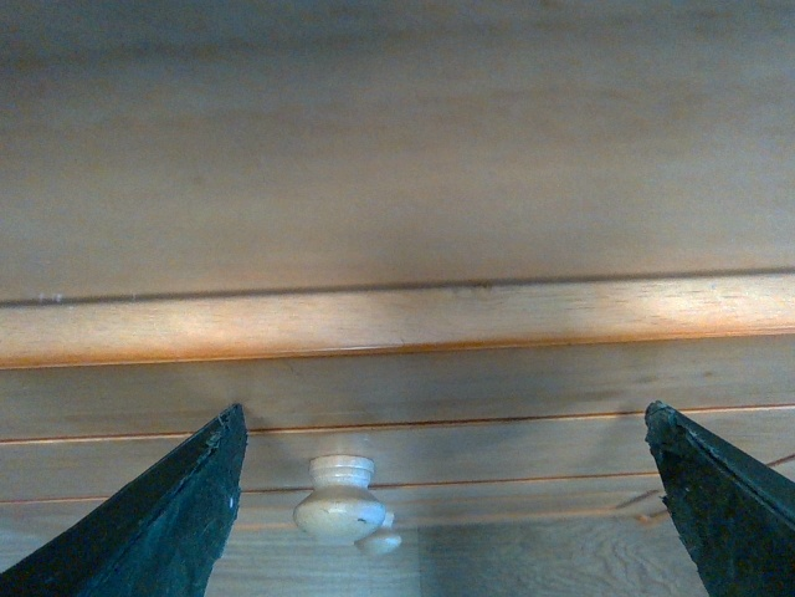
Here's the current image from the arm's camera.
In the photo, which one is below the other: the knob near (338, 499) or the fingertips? the knob near (338, 499)
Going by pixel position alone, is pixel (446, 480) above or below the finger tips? below
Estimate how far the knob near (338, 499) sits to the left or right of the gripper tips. left by 2.2 cm
